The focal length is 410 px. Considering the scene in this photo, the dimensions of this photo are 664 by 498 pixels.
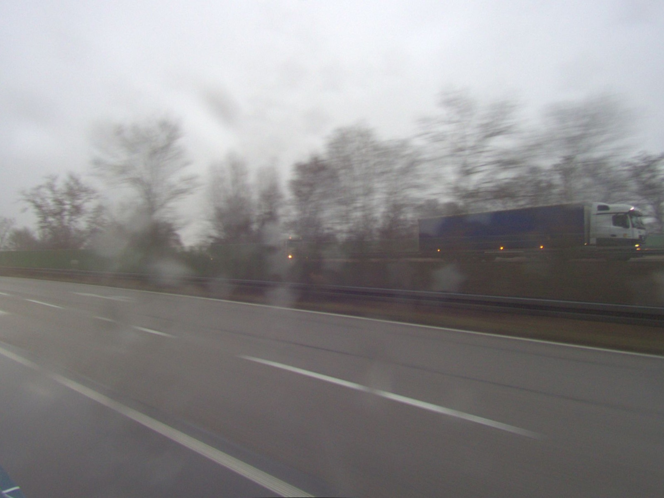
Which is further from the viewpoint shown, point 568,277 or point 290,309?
point 568,277

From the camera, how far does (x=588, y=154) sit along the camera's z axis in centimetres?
1916

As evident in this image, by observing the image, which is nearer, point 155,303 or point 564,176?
point 155,303

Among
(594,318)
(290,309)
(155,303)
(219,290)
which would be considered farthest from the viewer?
(219,290)

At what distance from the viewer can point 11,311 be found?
36.0ft

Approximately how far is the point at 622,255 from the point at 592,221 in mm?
2792

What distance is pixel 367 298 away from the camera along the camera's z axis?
34.5ft

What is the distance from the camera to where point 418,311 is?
9702 millimetres

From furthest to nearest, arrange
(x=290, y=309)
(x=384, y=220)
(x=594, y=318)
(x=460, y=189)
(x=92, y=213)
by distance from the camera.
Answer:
(x=92, y=213)
(x=384, y=220)
(x=460, y=189)
(x=290, y=309)
(x=594, y=318)

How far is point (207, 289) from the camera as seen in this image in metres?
15.8

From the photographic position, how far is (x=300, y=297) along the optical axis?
40.9 feet

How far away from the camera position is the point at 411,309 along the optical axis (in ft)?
33.3

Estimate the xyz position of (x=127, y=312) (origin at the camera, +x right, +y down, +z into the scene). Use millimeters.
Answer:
(-5424, 1638, 10631)

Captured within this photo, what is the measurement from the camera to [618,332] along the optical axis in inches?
294

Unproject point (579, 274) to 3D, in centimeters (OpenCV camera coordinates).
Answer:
(1162, 119, 2031)

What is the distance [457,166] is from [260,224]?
695 inches

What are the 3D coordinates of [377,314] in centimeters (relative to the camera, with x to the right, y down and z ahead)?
(102, 147, 965)

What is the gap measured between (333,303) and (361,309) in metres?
1.69

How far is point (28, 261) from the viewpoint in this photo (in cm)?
2865

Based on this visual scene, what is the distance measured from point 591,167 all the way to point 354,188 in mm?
14709

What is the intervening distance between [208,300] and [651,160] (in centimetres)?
1810

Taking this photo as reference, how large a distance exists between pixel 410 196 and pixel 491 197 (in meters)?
5.88

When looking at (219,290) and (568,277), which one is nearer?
(219,290)
